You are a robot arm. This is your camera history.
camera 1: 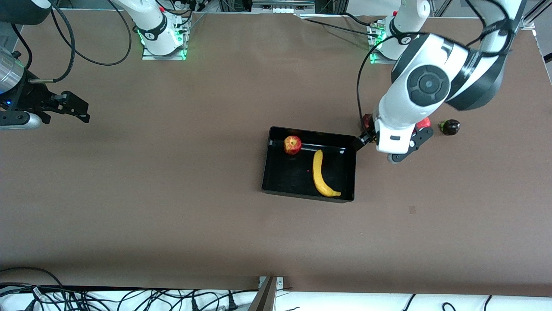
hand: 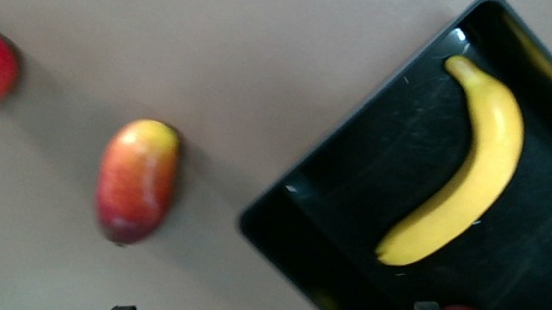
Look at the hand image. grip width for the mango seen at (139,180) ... 6.8 centimeters
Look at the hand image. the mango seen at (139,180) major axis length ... 11.6 centimeters
